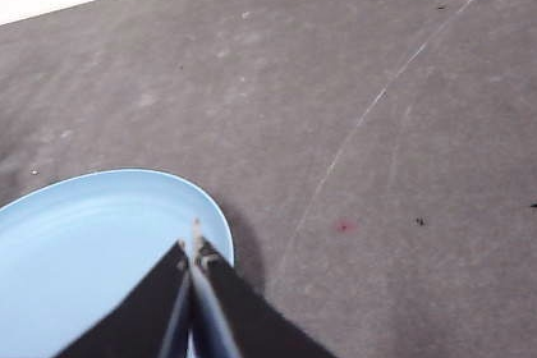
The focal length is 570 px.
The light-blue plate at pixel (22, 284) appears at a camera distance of thirty-three centimetres.
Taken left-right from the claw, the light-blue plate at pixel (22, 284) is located ten centimetres left.
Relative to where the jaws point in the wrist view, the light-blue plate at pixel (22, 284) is twelve centimetres down.
